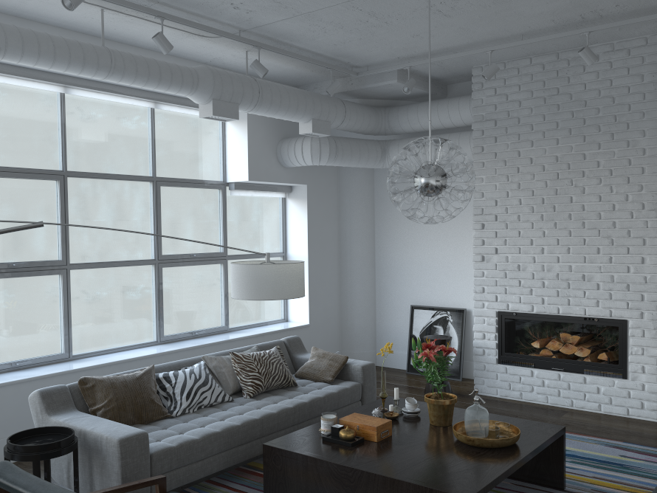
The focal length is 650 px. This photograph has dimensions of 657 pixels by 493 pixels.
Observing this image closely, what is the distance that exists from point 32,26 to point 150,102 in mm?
1365

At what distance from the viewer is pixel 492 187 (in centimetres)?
634

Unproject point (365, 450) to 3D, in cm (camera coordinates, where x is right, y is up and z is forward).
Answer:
(21, -115, 368)

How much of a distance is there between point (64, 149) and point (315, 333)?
3.44m

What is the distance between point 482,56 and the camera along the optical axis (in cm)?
608

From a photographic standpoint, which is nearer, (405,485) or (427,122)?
(405,485)

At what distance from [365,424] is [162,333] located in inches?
115

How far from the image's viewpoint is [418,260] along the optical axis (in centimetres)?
753

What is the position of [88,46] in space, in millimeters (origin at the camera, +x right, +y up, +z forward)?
(-1622, 1348, 4404)

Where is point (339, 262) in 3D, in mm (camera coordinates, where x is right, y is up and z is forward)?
(136, -190, 7841)

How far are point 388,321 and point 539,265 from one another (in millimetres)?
2228

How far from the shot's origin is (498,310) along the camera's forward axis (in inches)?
250

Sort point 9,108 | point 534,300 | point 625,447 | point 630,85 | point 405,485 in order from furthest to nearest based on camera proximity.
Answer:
point 9,108
point 534,300
point 630,85
point 625,447
point 405,485

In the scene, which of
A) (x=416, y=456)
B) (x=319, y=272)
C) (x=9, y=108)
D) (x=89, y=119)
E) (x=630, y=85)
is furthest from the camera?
(x=89, y=119)

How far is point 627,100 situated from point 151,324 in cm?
2094

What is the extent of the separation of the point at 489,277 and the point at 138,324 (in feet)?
65.2

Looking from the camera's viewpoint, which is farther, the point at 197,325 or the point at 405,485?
the point at 197,325

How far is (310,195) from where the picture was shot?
7.40 meters

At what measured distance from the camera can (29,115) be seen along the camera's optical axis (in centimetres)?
2119

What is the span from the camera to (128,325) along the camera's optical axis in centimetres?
2361

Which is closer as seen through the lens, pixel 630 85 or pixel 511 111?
pixel 630 85

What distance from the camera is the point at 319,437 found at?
392 cm

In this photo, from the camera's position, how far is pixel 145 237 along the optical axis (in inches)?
959
